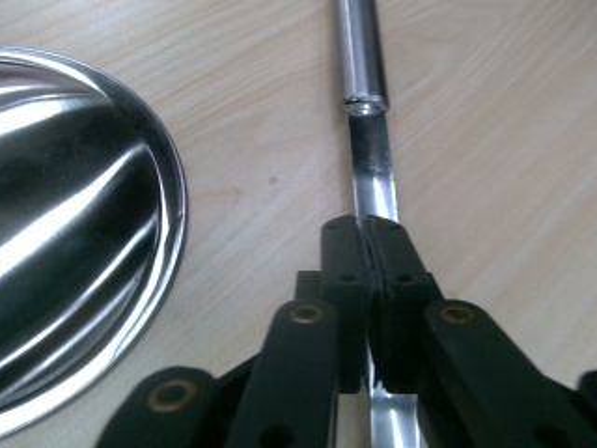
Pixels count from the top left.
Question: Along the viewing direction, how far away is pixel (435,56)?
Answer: It's about 19.6 cm away.

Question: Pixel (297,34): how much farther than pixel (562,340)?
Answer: Around 3.5 cm deeper.

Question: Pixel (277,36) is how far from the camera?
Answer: Looks like 18.9 cm.

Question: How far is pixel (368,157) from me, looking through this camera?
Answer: Its depth is about 16.3 cm.

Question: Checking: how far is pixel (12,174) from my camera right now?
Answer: The depth is 14.8 cm.

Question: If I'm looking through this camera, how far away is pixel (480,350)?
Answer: I'd estimate 6.2 cm.

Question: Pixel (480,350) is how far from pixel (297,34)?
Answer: I'd say 17.2 cm.

